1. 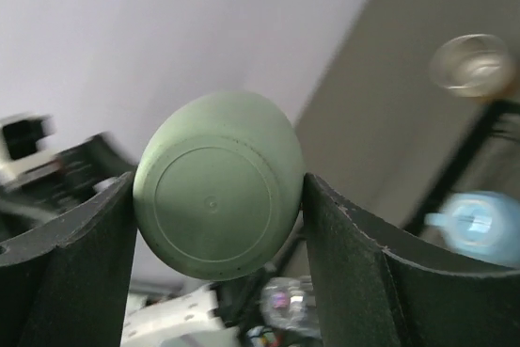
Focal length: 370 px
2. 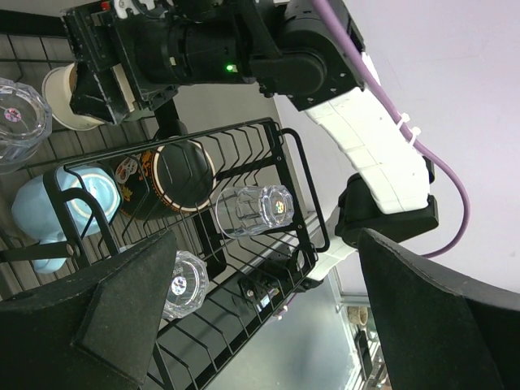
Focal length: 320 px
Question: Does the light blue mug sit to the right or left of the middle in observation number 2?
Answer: left

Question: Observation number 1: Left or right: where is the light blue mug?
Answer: right

